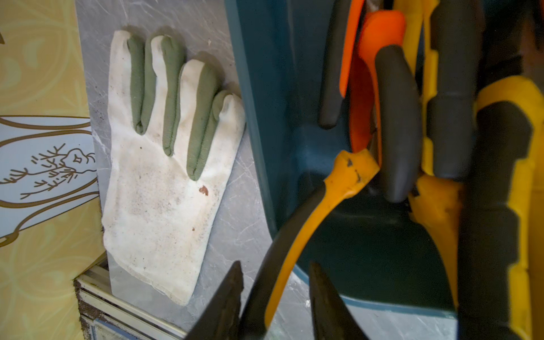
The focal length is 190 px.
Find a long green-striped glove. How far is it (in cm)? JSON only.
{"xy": [176, 123], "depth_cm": 17.2}
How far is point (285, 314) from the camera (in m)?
0.21
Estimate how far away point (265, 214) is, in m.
0.10
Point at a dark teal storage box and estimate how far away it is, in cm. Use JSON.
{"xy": [395, 271], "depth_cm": 10.9}
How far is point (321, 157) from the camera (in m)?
0.15
